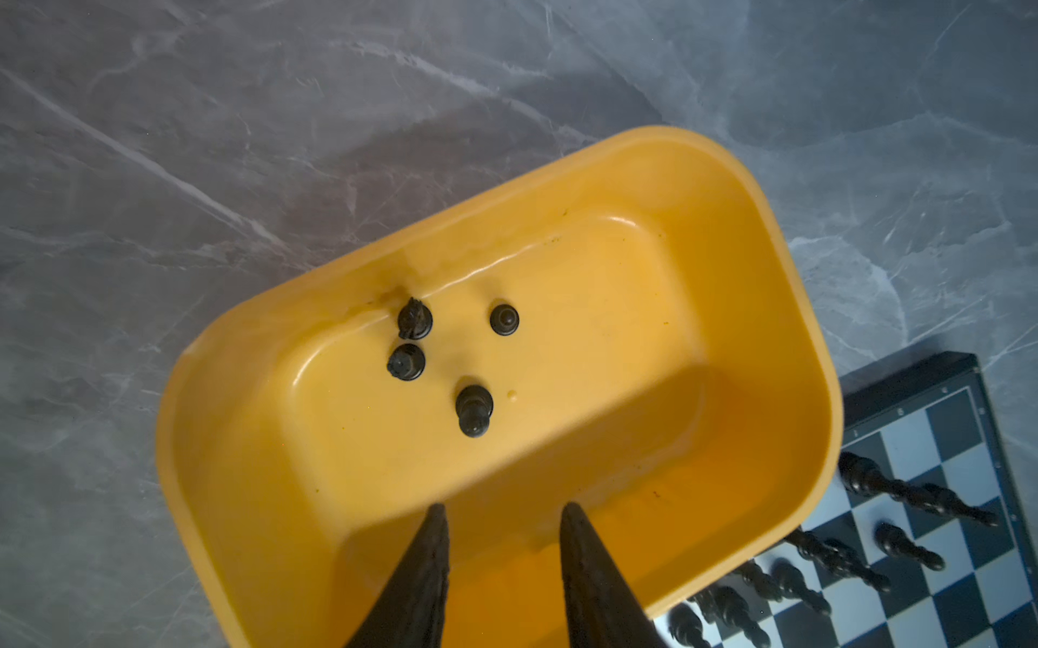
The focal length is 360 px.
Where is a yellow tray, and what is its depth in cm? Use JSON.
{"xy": [661, 376], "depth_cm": 20.7}
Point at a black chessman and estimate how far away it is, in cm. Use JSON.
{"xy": [895, 543], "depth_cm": 19.9}
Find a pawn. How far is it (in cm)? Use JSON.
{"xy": [787, 574], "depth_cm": 19.5}
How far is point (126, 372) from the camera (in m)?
0.181
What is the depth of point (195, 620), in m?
0.182
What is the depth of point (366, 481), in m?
0.189
